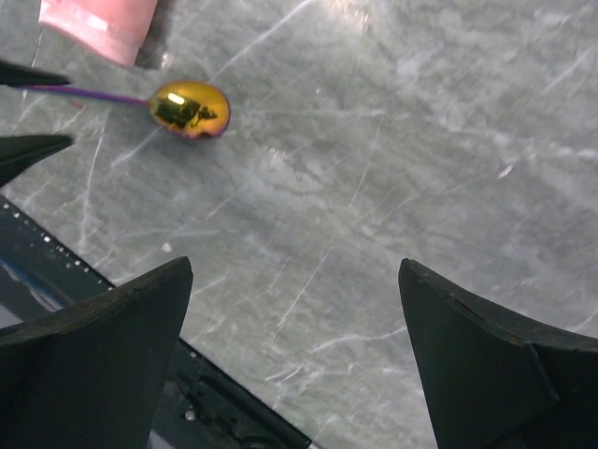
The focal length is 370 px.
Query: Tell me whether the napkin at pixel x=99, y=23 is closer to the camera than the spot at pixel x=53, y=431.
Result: No
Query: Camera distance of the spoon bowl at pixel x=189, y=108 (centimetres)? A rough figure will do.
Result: 25 centimetres
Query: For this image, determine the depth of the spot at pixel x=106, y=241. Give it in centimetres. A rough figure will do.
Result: 33 centimetres
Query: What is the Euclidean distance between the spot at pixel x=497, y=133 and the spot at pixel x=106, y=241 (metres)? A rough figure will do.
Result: 0.32 metres
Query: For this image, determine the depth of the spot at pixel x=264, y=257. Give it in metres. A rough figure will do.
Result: 0.29 metres
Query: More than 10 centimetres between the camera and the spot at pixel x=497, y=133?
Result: Yes
